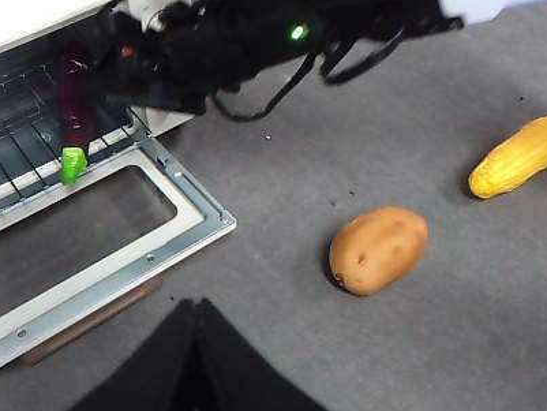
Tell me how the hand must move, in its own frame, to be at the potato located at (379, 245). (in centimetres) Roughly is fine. The TCP reaches the potato located at (379, 245) after a tool-frame translation of 15cm to the right, 15cm down and 36cm forward.
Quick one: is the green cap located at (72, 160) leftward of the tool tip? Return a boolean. True
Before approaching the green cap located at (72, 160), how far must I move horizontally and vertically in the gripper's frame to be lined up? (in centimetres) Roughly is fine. Move the gripper 11cm to the left and 9cm down.
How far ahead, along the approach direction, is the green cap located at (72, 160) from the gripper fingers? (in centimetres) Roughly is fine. 40cm forward.
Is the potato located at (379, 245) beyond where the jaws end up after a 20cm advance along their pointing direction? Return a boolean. True
